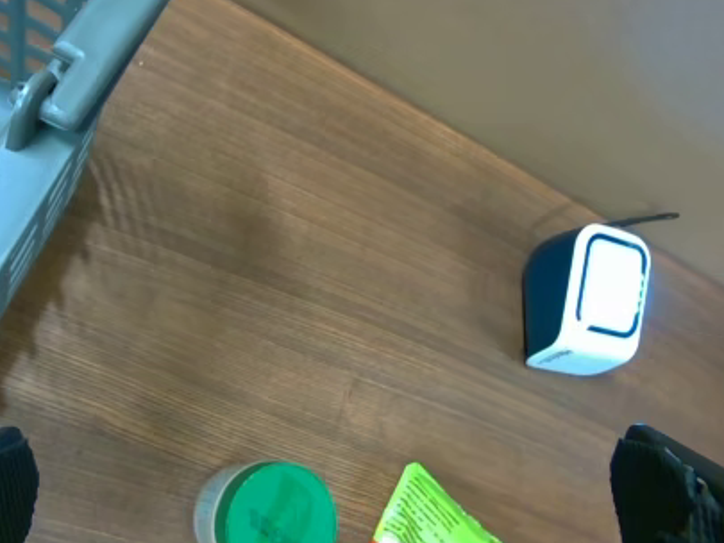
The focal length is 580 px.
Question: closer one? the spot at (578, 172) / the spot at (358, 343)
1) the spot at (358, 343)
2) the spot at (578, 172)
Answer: 1)

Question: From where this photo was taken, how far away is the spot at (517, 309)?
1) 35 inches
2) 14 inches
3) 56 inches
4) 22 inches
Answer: 4)

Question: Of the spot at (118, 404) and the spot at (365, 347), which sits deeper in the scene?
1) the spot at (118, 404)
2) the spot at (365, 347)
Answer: 2)

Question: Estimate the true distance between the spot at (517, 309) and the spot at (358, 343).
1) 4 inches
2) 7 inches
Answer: 2)

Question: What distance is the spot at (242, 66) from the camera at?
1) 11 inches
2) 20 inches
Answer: 2)

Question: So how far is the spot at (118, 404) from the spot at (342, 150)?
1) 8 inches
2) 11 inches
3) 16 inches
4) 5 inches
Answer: 2)

